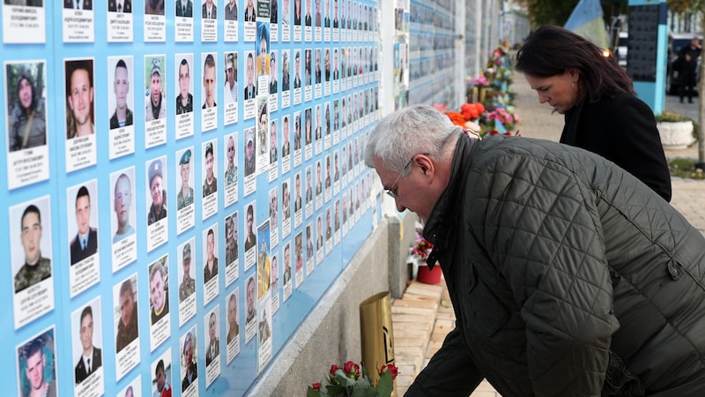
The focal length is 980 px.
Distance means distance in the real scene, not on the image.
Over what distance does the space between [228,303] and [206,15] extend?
938mm

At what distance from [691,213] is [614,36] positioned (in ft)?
96.0

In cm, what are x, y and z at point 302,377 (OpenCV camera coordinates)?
(-20, 73, 401)

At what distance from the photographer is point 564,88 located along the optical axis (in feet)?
12.7

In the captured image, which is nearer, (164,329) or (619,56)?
(164,329)

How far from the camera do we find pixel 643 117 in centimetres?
377

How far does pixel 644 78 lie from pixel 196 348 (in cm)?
1801

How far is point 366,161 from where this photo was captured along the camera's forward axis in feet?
9.05

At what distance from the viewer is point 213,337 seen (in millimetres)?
3021

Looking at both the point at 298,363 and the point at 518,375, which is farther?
the point at 298,363

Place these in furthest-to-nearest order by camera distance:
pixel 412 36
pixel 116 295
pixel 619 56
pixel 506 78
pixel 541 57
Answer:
pixel 619 56 → pixel 506 78 → pixel 412 36 → pixel 541 57 → pixel 116 295

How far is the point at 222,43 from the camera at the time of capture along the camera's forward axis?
296 cm

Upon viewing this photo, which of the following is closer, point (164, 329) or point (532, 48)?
point (164, 329)

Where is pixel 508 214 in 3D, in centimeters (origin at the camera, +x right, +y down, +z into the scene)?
(38, 4, 237)

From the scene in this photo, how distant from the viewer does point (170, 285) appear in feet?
8.53

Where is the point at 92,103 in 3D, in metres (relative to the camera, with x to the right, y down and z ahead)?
(-0.54, -0.20, 2.04)

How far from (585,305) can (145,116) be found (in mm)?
1133

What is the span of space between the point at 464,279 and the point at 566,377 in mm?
381

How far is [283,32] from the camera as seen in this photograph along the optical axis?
379 centimetres

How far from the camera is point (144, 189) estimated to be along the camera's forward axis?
2.36m

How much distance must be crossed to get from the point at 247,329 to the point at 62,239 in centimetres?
153

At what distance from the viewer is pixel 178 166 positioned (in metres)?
2.60

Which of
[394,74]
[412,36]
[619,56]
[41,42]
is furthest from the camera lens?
[619,56]
